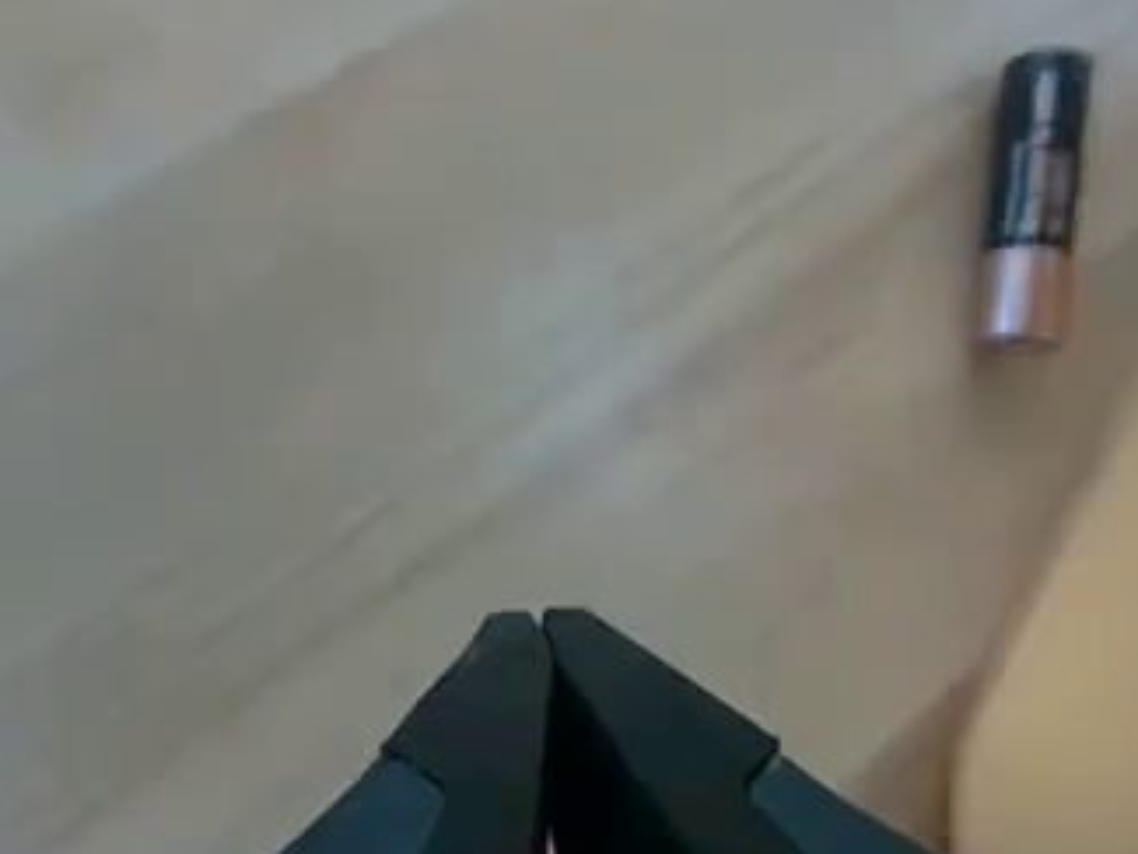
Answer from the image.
From where the picture was taken, the black-and-copper Duracell battery is about 19 cm away.
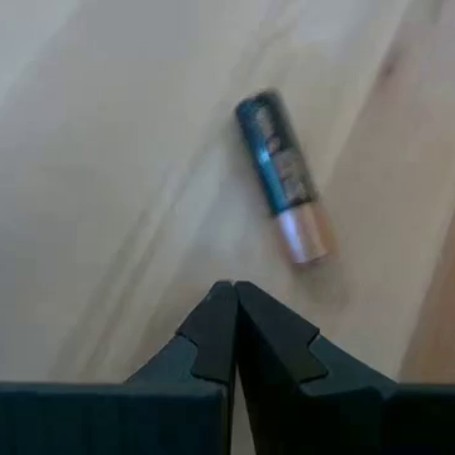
From where the picture was taken, the black-and-copper Duracell battery is about 12 cm away.
